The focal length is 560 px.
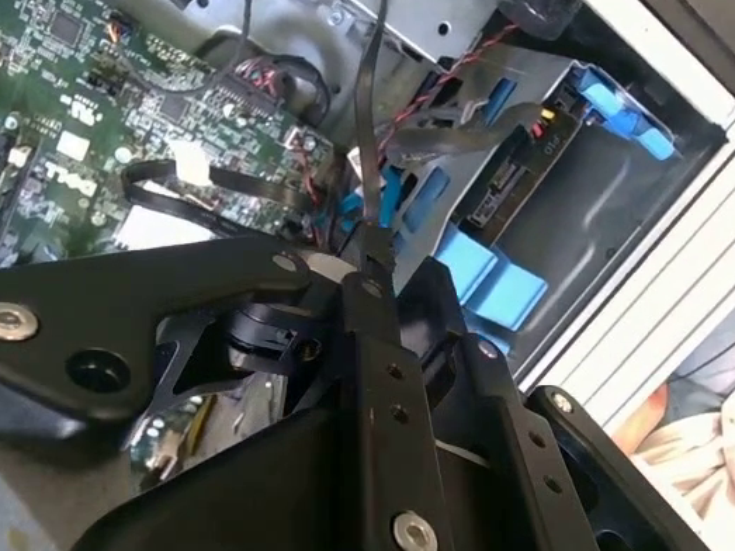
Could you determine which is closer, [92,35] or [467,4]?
[467,4]

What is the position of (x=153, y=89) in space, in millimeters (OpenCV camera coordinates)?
(-112, -97, 294)

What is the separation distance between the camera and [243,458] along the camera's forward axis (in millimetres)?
72

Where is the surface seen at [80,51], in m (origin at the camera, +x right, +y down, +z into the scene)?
(-0.143, -0.112, 0.281)

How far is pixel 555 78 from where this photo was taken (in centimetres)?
19.6

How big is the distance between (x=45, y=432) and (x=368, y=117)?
19.3cm

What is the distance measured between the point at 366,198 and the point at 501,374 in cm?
13.1

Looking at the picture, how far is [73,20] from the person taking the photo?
274mm

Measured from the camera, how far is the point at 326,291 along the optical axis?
115 mm

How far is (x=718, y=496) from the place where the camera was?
0.691 m

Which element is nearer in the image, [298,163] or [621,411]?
[298,163]

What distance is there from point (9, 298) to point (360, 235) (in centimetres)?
8.9

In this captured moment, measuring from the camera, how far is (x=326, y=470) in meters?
0.076

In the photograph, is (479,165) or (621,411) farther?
(621,411)

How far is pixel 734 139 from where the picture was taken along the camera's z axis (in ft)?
0.668

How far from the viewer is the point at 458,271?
8.74 inches

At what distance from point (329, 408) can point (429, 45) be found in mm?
191
